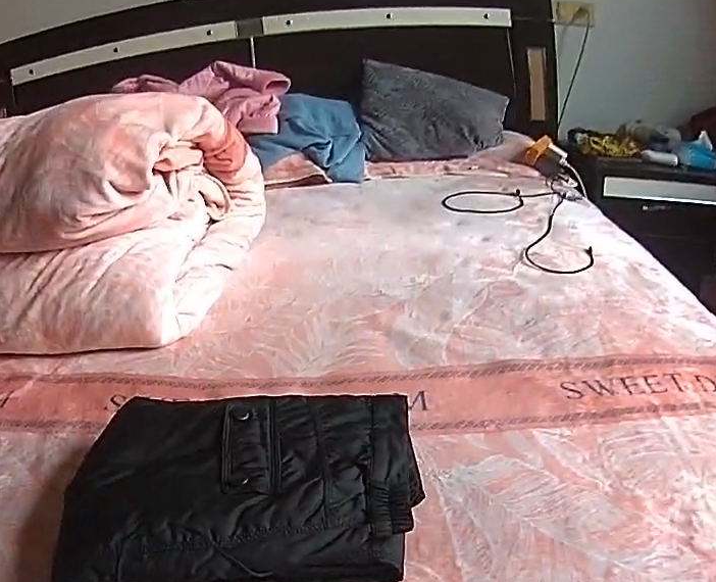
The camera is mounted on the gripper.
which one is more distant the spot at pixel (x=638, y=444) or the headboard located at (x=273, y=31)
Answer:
The headboard located at (x=273, y=31).
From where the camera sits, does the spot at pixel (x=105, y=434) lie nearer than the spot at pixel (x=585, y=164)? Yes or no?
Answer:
Yes.
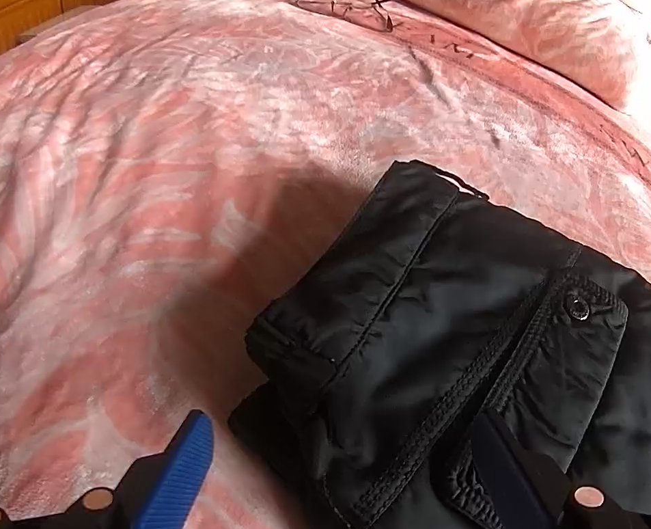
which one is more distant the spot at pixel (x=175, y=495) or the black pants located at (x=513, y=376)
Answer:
The black pants located at (x=513, y=376).
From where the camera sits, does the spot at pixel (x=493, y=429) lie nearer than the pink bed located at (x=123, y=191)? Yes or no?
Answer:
Yes.
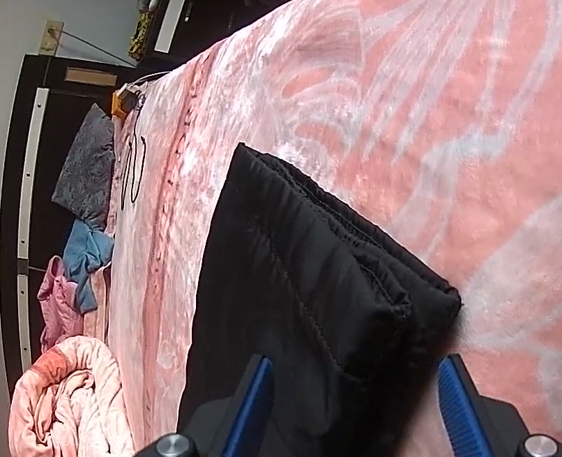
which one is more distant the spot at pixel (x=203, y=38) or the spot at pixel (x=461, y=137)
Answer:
The spot at pixel (x=203, y=38).
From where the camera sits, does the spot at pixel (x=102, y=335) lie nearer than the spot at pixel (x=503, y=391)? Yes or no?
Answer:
No.
